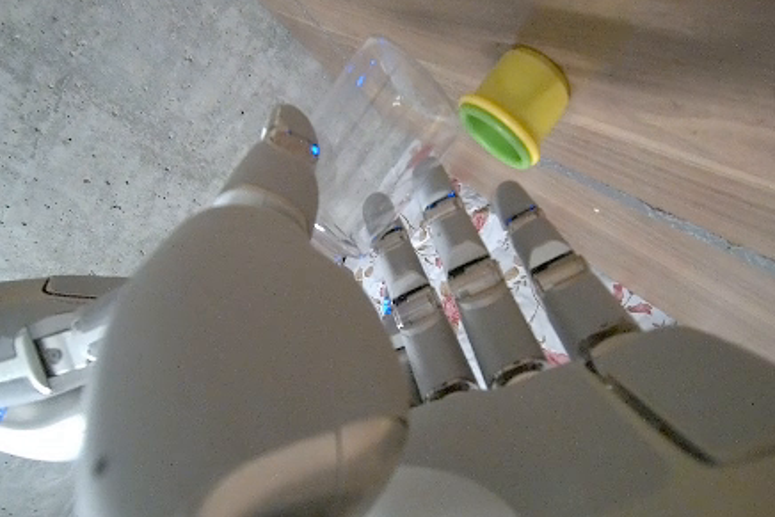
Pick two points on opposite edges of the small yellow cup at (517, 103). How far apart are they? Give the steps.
Physical size ≈ 4.1 cm
Opposite edges: (489, 75), (547, 133)
Size in pixels = √((547 − 489)² + (133 − 75)²) = 82 px
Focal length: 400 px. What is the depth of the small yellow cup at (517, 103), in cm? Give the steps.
Depth = focal length × physical size ÷ size in pixels = 400 × 4.1 ÷ 82 = 20.0 cm
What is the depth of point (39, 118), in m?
0.59
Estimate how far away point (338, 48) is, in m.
0.50
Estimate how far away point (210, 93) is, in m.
0.68
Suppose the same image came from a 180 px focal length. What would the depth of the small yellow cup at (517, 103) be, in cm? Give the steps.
Depth = focal length × physical size ÷ size in pixels = 180 × 4.1 ÷ 82 = 9.0 cm
